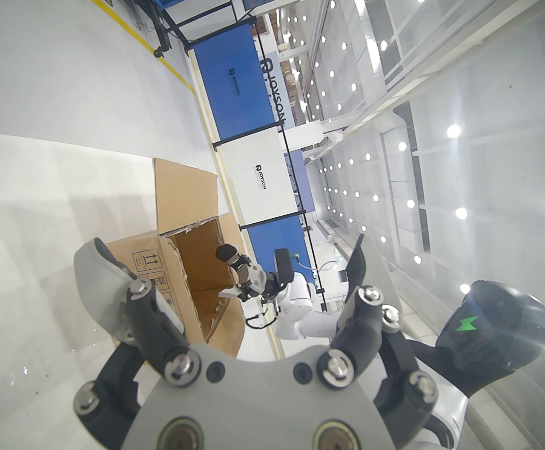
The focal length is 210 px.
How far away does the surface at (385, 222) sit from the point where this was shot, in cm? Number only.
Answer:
593.2
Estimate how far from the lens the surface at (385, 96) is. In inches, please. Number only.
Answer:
169.6
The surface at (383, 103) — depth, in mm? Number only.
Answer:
4439
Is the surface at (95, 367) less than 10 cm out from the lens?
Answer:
No.
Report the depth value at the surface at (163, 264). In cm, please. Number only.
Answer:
32.6
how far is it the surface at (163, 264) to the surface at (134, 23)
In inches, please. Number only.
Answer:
104.4
